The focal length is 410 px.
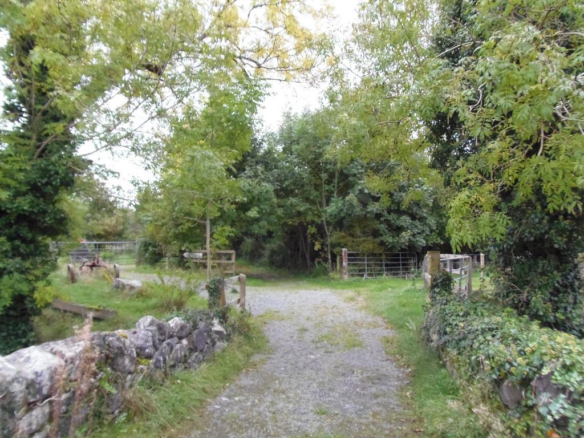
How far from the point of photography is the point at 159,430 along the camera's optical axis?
12.9ft

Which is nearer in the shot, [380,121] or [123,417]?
[123,417]

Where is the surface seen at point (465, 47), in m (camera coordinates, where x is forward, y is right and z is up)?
(6.20, 2.60, 2.58)

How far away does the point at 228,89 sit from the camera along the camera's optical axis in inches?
291

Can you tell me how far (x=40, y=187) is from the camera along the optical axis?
237 inches

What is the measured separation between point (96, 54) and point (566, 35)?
20.7ft

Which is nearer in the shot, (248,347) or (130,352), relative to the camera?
(130,352)

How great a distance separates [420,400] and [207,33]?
6415 mm

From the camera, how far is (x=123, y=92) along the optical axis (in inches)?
242

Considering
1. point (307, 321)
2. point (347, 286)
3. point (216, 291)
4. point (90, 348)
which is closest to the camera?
point (90, 348)

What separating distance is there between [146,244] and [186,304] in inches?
567

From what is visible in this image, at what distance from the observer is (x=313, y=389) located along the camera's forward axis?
17.0 feet

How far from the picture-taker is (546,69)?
413 cm

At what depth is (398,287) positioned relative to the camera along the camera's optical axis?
14.4m

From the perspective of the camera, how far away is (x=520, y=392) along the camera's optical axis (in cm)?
318

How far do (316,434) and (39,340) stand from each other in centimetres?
493

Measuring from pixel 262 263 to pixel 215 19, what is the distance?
17942mm

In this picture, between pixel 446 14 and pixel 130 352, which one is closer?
pixel 130 352

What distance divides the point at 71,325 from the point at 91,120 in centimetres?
401

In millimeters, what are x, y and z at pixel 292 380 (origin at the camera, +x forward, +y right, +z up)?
(5531, 4, -2154)

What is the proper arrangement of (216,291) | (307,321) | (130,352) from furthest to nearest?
(307,321), (216,291), (130,352)

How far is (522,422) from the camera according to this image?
305 cm

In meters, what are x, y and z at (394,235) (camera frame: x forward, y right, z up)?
(18.34, 4.56, -0.75)
